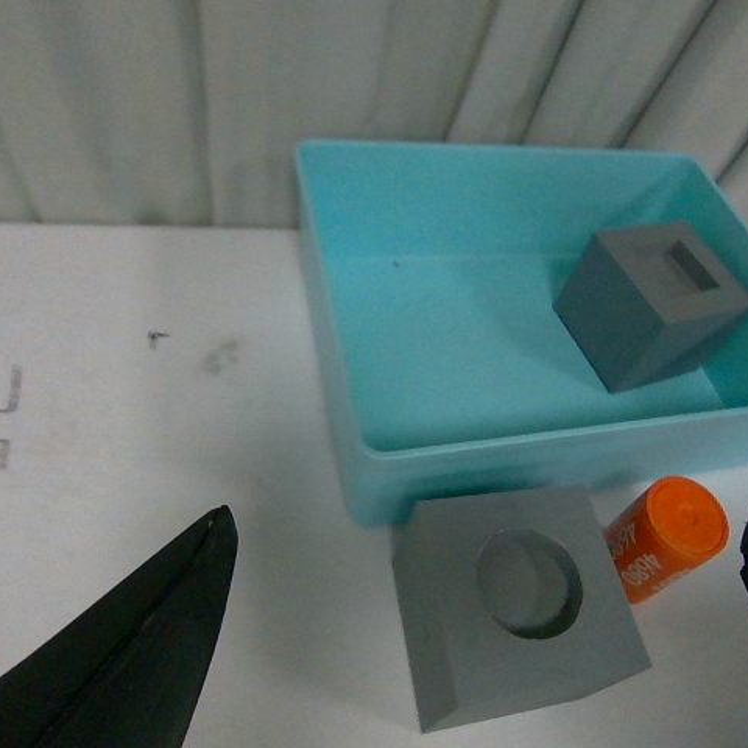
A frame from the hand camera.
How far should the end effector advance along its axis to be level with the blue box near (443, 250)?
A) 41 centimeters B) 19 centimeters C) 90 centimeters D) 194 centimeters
A
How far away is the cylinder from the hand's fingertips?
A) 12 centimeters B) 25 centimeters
B
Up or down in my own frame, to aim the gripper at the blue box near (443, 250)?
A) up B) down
B
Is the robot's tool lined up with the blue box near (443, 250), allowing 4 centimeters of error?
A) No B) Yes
A
